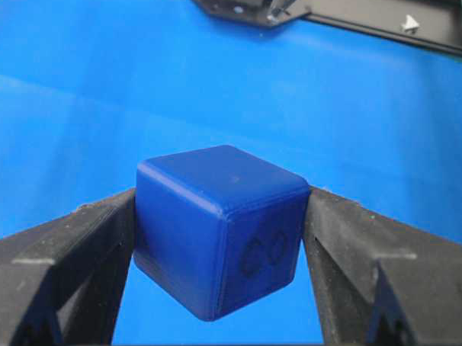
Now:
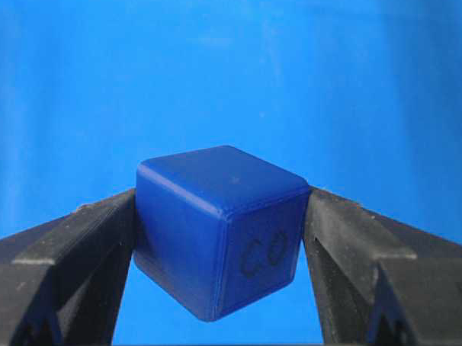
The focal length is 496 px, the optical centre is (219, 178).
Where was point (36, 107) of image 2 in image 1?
hidden
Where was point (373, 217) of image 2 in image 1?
on the gripper
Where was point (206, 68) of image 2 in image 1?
hidden
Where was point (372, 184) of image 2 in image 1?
hidden
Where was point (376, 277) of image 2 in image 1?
on the gripper
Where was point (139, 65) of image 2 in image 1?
hidden
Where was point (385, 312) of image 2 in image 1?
on the gripper
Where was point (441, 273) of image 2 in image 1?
on the gripper
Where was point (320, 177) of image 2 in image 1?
hidden
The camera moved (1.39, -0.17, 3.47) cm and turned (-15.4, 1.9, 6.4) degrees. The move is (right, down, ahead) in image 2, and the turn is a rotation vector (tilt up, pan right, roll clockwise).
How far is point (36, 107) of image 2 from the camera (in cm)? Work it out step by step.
Same point in image 1: hidden, so can't triangulate
Depth by eye ≈ 42.2 cm
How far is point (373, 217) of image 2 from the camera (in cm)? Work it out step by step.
Same point in image 1: it moves with the camera, so can't triangulate
Depth by eye ≈ 11.6 cm
